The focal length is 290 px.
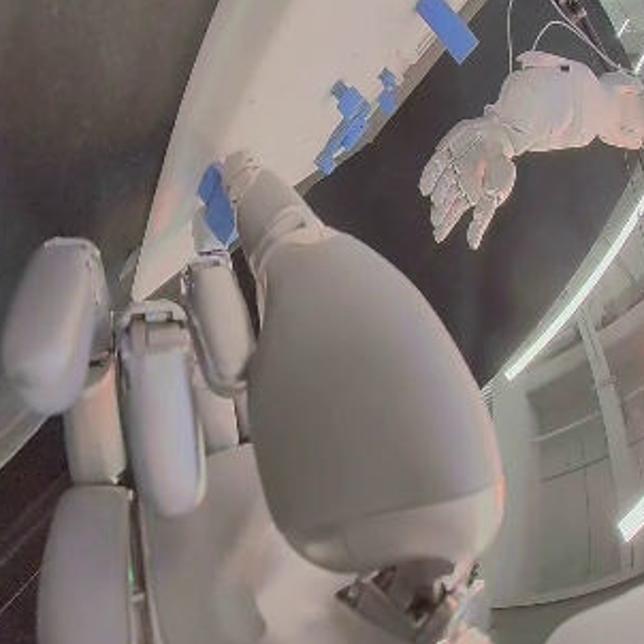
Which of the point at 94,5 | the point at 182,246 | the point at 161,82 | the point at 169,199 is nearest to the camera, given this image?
the point at 94,5

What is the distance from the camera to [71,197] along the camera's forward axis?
0.187 ft

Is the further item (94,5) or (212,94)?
(212,94)

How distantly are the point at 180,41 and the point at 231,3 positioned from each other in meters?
0.016

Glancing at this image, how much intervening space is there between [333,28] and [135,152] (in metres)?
0.076

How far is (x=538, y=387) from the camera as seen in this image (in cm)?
241.8

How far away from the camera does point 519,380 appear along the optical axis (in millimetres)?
2439

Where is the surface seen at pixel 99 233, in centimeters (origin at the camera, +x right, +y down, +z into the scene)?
(-7.9, -2.3, 8.0)

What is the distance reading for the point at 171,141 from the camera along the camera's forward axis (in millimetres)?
79

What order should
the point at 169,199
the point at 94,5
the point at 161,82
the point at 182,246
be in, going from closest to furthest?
the point at 94,5, the point at 161,82, the point at 169,199, the point at 182,246

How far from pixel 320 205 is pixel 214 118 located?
3.086 feet

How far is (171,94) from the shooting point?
0.064 metres

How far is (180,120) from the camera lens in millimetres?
74

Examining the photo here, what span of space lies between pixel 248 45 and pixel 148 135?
0.038 m

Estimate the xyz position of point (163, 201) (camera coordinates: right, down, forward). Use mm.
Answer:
(-63, -37, 98)

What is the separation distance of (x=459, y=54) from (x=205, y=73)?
13.8 cm

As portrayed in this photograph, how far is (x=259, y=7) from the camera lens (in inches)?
2.05

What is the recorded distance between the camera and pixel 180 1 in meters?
0.042

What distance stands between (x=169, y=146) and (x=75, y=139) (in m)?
0.038

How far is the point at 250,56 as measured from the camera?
62mm

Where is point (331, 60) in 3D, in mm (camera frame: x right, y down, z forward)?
(6, -89, 102)

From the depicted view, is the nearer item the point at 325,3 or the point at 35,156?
the point at 35,156

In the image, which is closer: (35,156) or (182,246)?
(35,156)
